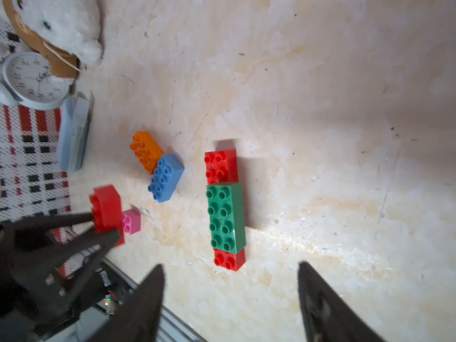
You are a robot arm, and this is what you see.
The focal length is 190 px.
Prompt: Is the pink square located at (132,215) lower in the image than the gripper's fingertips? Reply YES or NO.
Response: NO.

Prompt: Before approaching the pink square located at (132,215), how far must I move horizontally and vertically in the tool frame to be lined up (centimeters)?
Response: It's 17.9 cm to the left and 14.3 cm down.

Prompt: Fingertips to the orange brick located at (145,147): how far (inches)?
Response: My estimate: 9.9 in.

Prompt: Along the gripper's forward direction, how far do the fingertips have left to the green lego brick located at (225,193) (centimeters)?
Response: Around 9.4 cm to go.

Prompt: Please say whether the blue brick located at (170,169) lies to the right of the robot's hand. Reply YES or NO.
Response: NO

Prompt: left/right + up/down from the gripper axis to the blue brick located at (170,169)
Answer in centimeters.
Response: Aligning the claw with the blue brick located at (170,169) in the gripper's own frame takes 8.1 cm to the left and 3.1 cm down.

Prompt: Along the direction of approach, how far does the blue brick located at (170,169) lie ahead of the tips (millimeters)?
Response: Roughly 173 mm ahead of the tips.

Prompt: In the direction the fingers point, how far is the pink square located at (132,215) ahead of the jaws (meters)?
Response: 0.217 m ahead.

